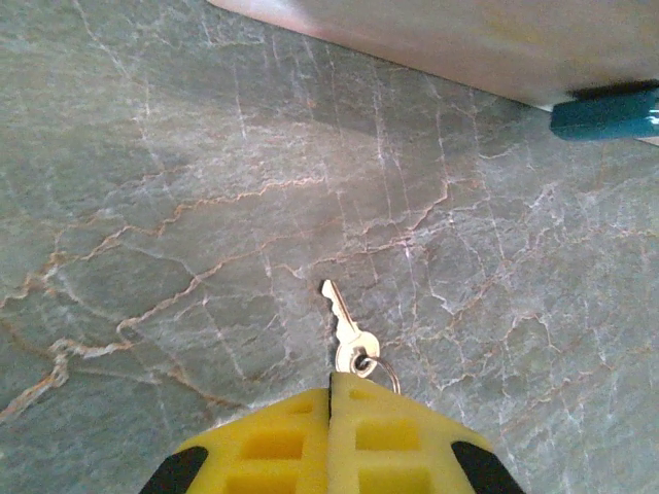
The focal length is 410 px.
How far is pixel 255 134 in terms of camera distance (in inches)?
3.69

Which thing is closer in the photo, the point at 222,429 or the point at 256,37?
the point at 222,429

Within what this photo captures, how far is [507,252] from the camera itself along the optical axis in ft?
0.452

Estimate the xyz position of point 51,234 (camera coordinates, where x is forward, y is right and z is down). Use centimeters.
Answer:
(7.8, -5.3, -0.3)

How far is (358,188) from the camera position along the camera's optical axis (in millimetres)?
108

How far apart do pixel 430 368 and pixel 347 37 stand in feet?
0.323

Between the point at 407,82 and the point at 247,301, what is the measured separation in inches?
2.86

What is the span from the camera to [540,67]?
9.9cm

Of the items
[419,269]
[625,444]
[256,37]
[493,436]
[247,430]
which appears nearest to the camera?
[247,430]

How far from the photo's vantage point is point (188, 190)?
8.9cm

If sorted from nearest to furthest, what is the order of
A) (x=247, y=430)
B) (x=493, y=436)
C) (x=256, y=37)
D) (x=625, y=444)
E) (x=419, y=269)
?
(x=247, y=430), (x=256, y=37), (x=419, y=269), (x=493, y=436), (x=625, y=444)

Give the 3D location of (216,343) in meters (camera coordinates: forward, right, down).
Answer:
(0.096, -0.026, 0.023)

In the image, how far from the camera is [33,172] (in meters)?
0.076

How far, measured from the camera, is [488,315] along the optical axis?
137mm

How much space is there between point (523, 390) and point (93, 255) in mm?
150

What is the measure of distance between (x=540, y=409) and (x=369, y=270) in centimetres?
10.2

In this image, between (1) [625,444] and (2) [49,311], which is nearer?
(2) [49,311]

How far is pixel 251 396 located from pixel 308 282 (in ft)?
0.105

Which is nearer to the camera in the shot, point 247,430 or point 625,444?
point 247,430

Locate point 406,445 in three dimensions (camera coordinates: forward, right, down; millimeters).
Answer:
(68, 14, 33)

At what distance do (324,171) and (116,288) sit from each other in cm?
5.5

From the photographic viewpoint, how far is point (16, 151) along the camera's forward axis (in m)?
0.074

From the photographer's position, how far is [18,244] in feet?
0.250
